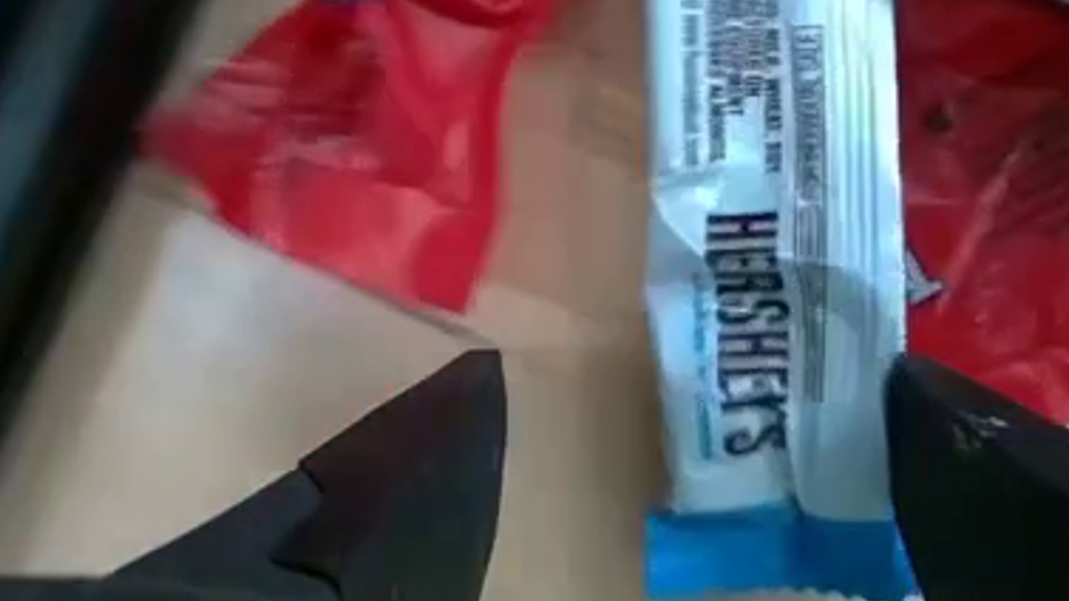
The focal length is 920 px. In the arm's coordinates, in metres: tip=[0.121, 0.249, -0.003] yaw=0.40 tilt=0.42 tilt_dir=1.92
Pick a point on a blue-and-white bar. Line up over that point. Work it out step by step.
Blue-and-white bar: at (769, 262)
Going straight down, the gripper lands at: (703, 400)
Offset right in the picture ≈ 0.007 m
Offset up in the picture ≈ 0.017 m
Picture right, in the arm's axes = (cos(yaw), sin(yaw)) = (cos(0.40), sin(0.40)) = (0.921, 0.389)
Picture up, in the arm's axes = (-sin(yaw), cos(yaw)) = (-0.389, 0.921)
Move = offset right · picture right + offset up · picture up = 0.007 · (0.921, 0.389) + 0.017 · (-0.389, 0.921) = (0.000, 0.018) m
Goal = tip + move = (0.121, 0.249) + (0.000, 0.018) = (0.121, 0.267) m
Length of the move = √(0.000² + 0.018²) = 0.018 m
Lined up to begin with (within 0.02 m)? 0.018 < 0.02, so yes
